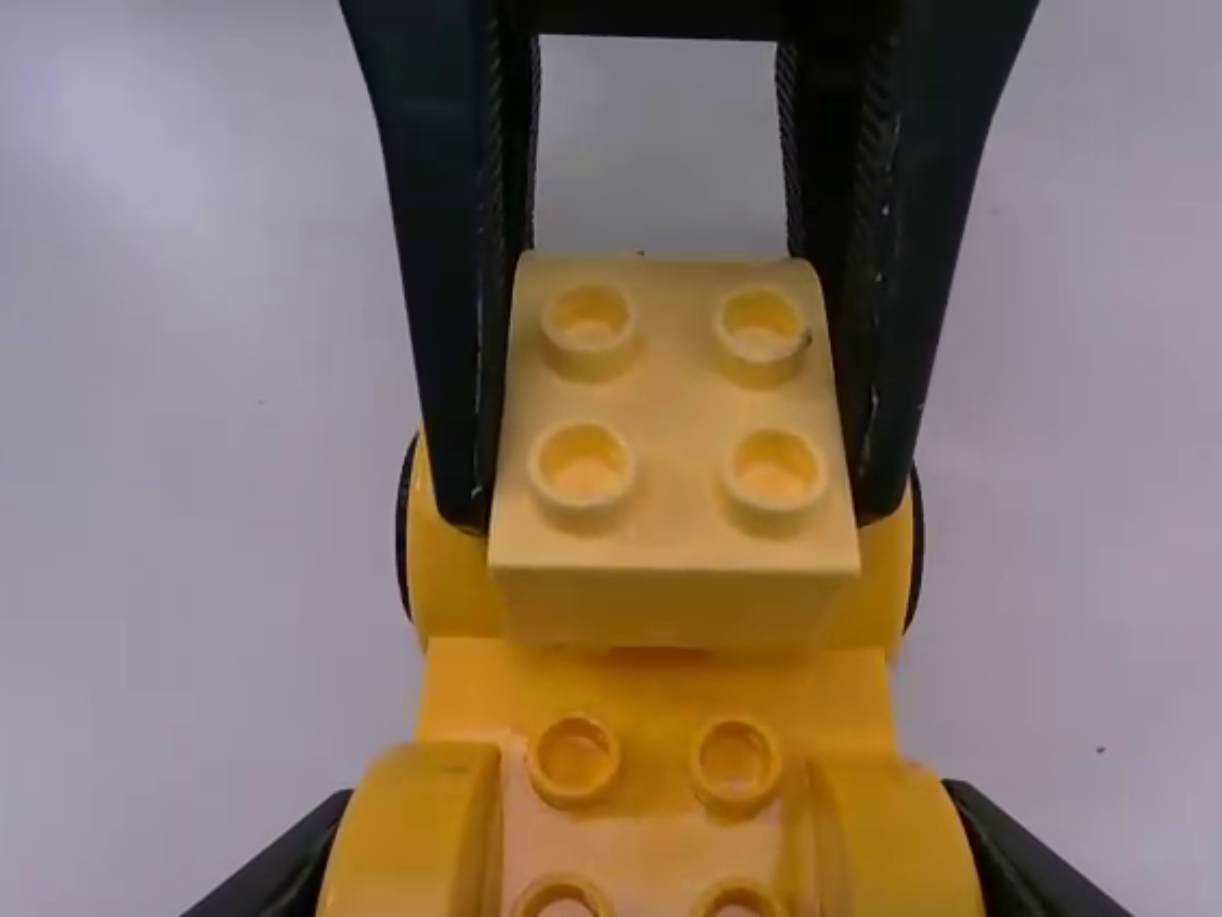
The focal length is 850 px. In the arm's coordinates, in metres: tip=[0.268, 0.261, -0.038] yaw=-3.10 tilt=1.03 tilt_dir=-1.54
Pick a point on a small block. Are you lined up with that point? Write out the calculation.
Small block: pixel (671, 520)
Going straight down, the gripper lands at: (653, 838)
Gap right in the picture ~ 0.001 m
Gap up in the picture ~ 0.019 m
Picture right, in the arm's axes = (cos(yaw), sin(yaw)) = (cos(-3.10), sin(-3.10)) = (-0.999, -0.042)
Picture up, in the arm's axes = (-sin(yaw), cos(yaw)) = (0.042, -0.999)
Move = gap right * picture right + gap up * picture up = 0.001 * (-0.999, -0.042) + 0.019 * (0.042, -0.999) = (0.000, -0.019) m
Target = tip + move = (0.268, 0.261) + (0.000, -0.019) = (0.268, 0.242) m
Length of the move = sqrt(0.000**2 + (-0.019)**2) = 0.019 m
Lined up (within 0.02 m)? 0.019 < 0.02, so yes
